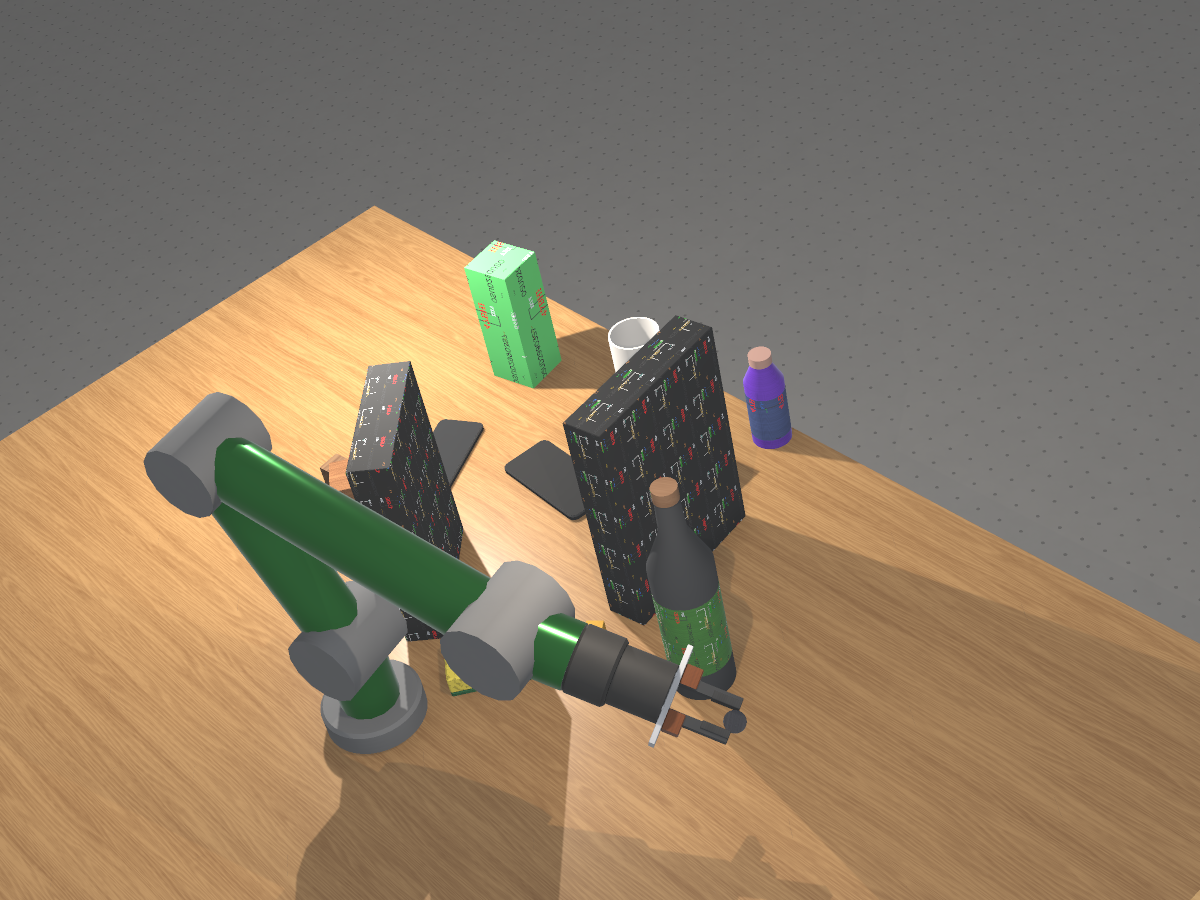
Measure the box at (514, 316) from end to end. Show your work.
Physical size ≈ 21.4 cm
Endpoints: (494, 241), (534, 387)
Size in pixels = √((534 - 494)² + (387 - 241)²) = 151 px
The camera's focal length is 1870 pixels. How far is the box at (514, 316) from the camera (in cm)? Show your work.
Depth = focal length · physical size / size in pixels = 1870 · 21.4 / 151 = 265.0 cm
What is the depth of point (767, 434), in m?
2.43
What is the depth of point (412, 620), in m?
2.27
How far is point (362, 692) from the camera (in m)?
2.14
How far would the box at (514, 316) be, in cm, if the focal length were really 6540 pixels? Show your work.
Depth = focal length · physical size / size in pixels = 6540 · 21.4 / 151 = 926.9 cm
